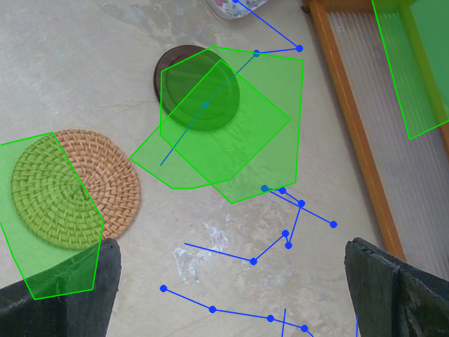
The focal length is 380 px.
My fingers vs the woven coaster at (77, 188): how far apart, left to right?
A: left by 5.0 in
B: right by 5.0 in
A
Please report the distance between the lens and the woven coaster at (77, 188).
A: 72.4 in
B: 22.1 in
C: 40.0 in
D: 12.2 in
D
